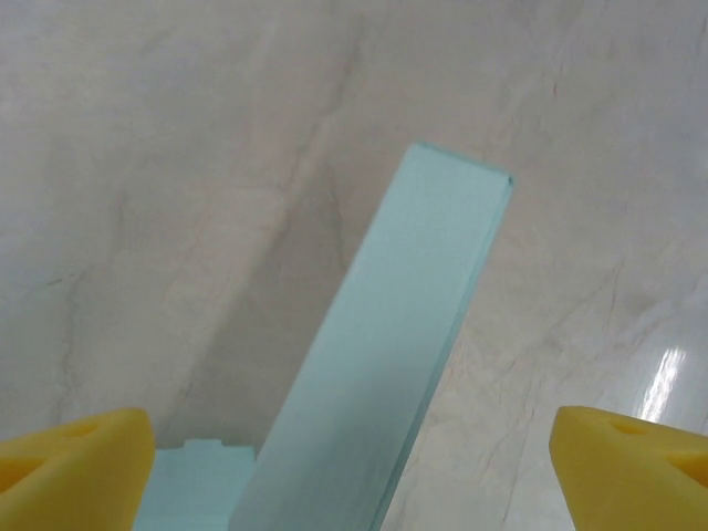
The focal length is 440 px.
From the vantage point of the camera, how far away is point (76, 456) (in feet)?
0.230

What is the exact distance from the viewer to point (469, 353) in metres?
0.240

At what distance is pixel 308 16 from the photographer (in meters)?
0.325

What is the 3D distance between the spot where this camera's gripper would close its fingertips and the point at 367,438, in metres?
0.047

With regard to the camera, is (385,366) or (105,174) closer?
(385,366)

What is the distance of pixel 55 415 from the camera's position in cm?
24.6

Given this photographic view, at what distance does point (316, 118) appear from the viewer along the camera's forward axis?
29.5 cm

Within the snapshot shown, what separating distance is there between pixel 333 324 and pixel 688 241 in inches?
9.05

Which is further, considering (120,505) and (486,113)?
(486,113)

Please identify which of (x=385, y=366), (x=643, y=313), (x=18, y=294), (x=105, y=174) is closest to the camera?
(x=385, y=366)

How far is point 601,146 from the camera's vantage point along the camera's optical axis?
27.3 centimetres

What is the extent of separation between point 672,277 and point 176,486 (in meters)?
0.298

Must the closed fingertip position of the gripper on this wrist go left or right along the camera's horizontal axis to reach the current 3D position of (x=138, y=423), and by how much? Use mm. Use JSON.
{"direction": "left", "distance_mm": 44}

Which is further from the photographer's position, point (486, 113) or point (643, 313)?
point (486, 113)

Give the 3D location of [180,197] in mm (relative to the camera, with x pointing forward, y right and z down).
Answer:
(284, -109, -46)

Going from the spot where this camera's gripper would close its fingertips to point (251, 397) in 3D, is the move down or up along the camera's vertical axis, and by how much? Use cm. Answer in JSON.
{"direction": "down", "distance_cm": 3.8}

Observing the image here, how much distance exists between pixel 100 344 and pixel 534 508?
10.06 inches

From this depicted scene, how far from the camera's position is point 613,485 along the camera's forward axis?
74 mm

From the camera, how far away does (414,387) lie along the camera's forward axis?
0.457ft

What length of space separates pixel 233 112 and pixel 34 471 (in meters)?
0.276

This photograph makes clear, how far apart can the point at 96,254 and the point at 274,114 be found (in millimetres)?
149

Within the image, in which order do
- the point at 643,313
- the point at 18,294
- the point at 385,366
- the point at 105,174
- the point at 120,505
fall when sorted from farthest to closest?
the point at 105,174 → the point at 18,294 → the point at 643,313 → the point at 385,366 → the point at 120,505

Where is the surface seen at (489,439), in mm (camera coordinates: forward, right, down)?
(226, 74, 90)

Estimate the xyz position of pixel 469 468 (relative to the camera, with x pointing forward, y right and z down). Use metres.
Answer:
(0.222, 0.063, 0.104)

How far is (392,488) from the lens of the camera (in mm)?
132

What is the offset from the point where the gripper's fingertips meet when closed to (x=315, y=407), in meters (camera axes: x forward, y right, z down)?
(0.047, -0.011, 0.010)

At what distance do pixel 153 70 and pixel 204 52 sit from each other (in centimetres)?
4.0
